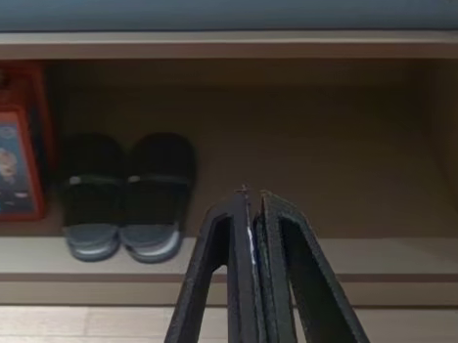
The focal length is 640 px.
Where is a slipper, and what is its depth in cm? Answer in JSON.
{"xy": [161, 153], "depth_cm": 105.1}
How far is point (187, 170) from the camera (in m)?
1.031
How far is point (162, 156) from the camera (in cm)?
104.6
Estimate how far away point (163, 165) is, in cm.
102.6
